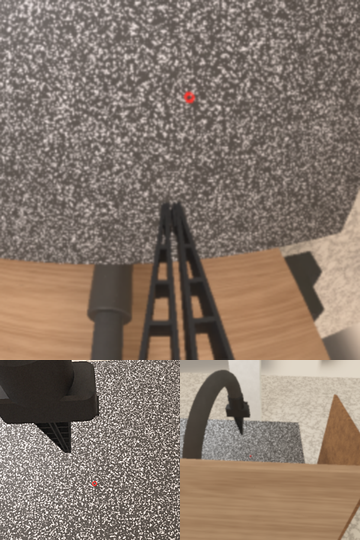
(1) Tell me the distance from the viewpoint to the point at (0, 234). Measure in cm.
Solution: 34.6 centimetres.
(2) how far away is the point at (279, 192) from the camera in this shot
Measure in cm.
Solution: 35.6 centimetres.
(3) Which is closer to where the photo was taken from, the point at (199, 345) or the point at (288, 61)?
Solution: The point at (288, 61).
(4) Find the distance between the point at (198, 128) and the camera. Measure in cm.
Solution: 28.7 centimetres.
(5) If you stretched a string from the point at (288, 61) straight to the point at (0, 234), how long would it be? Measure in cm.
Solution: 46.8 centimetres.
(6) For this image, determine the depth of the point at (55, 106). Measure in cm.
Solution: 25.2 centimetres.
